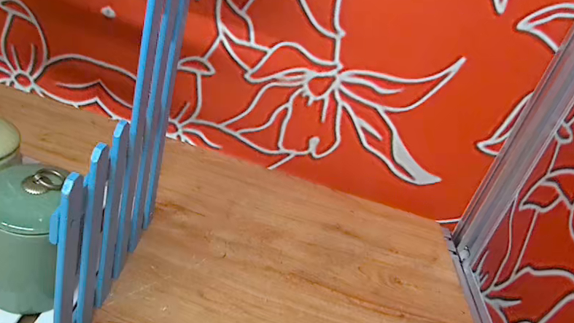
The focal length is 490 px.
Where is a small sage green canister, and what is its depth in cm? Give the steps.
Pixel: (22, 197)
Edges: (11, 312), (24, 166)
Size in the image = √((24 − 11)² + (312 − 166)²) = 147 px
True size ≈ 10.8 cm
Depth = focal length × true size / size in the image = 490 × 10.8 / 147 = 36.0 cm
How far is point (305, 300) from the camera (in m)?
0.511
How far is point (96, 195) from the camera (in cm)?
34.2
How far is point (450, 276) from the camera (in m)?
0.608
